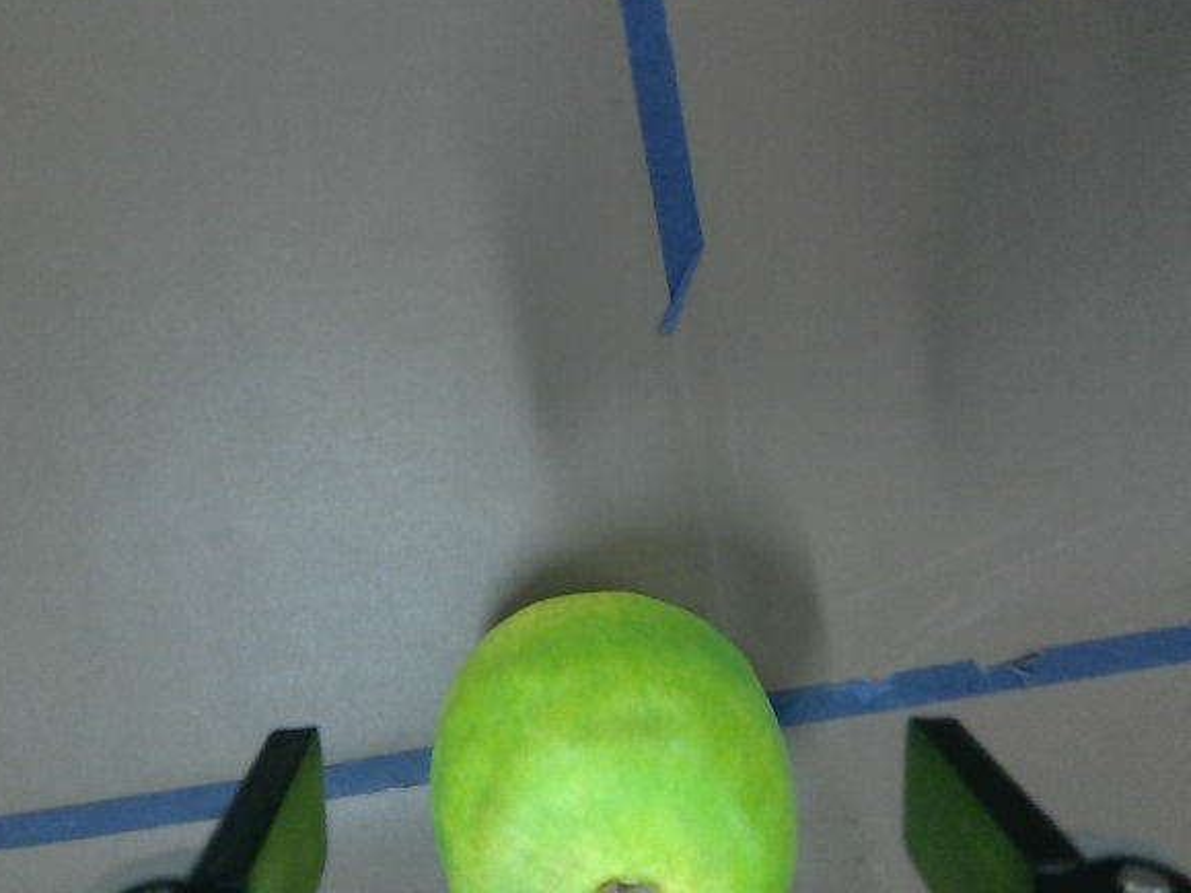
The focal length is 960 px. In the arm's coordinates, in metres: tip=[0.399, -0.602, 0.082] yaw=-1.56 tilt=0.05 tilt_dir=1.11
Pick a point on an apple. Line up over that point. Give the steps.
Apple: at (607, 758)
Spot straight below the gripper: (605, 674)
Error right in the picture ≈ 0.000 m
Error up in the picture ≈ -0.015 m
Picture right, in the arm's axes = (cos(yaw), sin(yaw)) = (cos(-1.56), sin(-1.56)) = (0.011, -1.000)
Picture up, in the arm's axes = (-sin(yaw), cos(yaw)) = (1.000, 0.011)
Move = error right × picture right + error up × picture up = 0.000 × (0.011, -1.000) + (-0.015) × (1.000, 0.011) = (-0.015, 0.000) m
New position = tip + move = (0.399, -0.602) + (-0.015, 0.000) = (0.384, -0.602) m
Distance to move = √((-0.015)² + 0.000²) = 0.015 m
Lined up before moving (within 0.02 m)? 0.015 < 0.02, so yes
